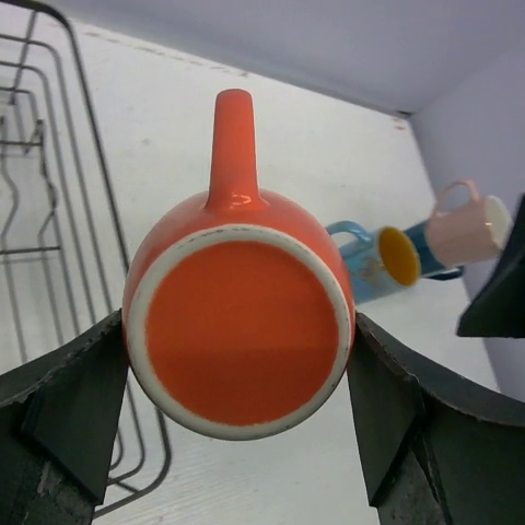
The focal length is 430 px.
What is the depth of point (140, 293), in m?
0.10
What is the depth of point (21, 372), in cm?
9.1
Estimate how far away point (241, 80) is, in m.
0.66
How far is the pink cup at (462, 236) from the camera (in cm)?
59.5
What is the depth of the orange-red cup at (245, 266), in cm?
11.5
